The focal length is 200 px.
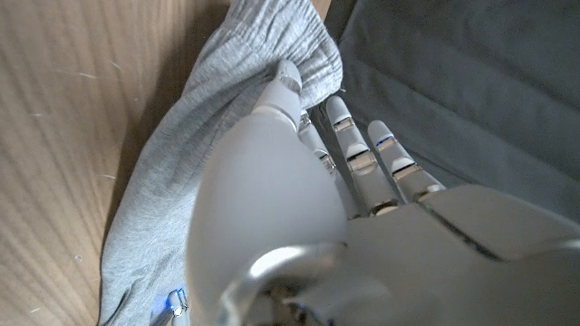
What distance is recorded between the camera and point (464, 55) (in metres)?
0.377

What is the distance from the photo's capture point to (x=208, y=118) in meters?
0.136

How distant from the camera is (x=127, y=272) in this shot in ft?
0.623

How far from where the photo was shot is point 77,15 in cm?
9.4

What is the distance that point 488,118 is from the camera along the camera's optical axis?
0.400 m

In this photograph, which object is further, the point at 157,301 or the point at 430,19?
the point at 430,19

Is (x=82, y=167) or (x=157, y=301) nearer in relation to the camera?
(x=82, y=167)

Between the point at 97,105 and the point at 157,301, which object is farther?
the point at 157,301

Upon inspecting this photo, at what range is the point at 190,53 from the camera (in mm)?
163

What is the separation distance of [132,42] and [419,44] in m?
0.470

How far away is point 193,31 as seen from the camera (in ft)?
0.510

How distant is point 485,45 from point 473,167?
223mm

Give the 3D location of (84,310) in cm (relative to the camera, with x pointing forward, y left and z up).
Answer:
(18.0, 18.5, -11.3)

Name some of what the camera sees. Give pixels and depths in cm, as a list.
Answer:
- grey shorts (182,182): 15.3 cm

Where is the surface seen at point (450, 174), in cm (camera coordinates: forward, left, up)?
(46.4, -37.0, -0.4)

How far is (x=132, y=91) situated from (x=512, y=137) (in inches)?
23.87

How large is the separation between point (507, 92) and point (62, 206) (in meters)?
0.622

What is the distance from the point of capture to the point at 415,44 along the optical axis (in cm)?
39.6
